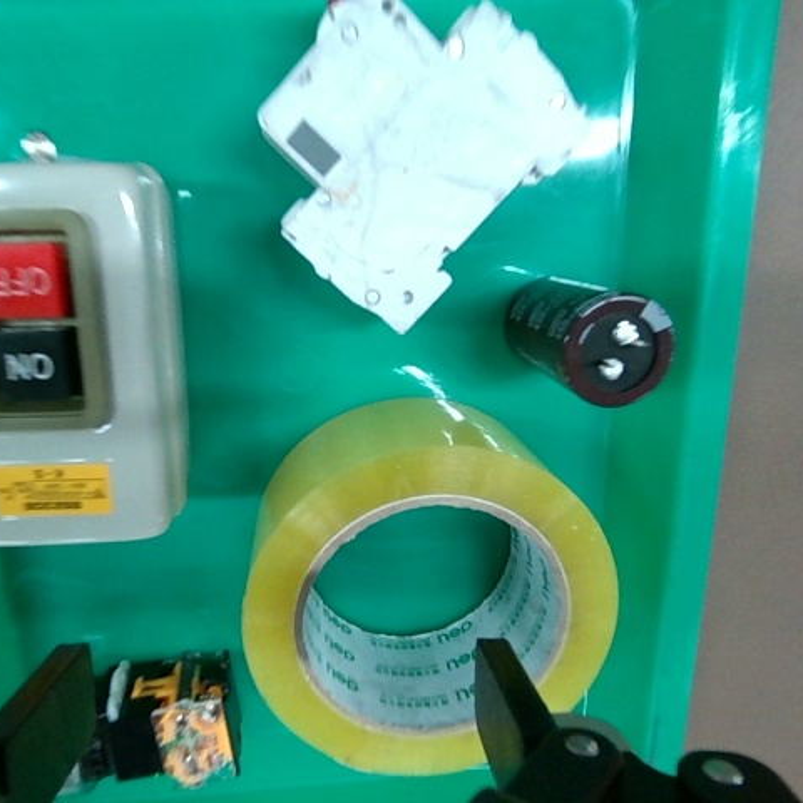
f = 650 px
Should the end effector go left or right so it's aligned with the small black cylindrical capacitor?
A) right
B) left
A
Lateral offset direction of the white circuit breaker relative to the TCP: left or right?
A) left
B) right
B
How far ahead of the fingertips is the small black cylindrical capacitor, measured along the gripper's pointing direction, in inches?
0.3 inches
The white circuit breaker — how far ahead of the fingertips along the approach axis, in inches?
0.5 inches
